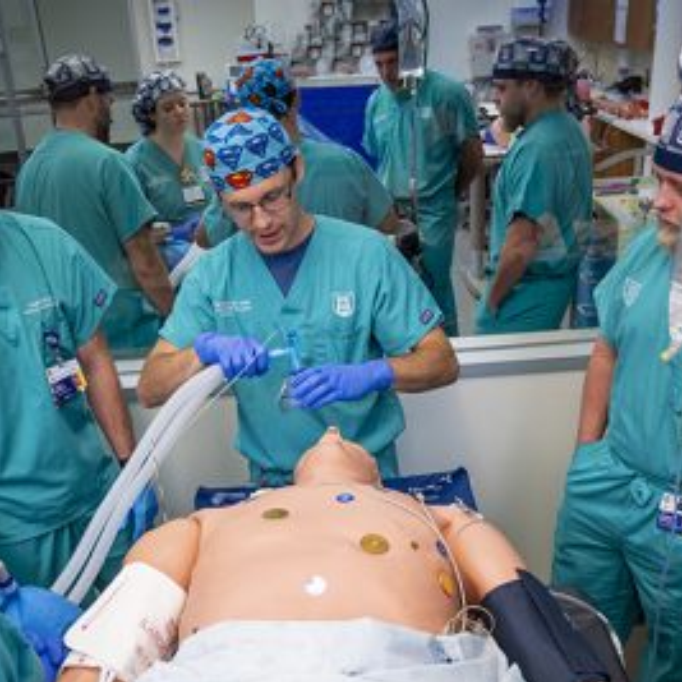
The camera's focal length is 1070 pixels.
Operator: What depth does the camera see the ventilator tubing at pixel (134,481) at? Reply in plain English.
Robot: From the viewpoint of this photo, the ventilator tubing at pixel (134,481) is 196 cm away.
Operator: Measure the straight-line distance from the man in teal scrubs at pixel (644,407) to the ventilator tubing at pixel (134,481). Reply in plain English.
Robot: The distance separating the man in teal scrubs at pixel (644,407) and the ventilator tubing at pixel (134,481) is roughly 93 cm.
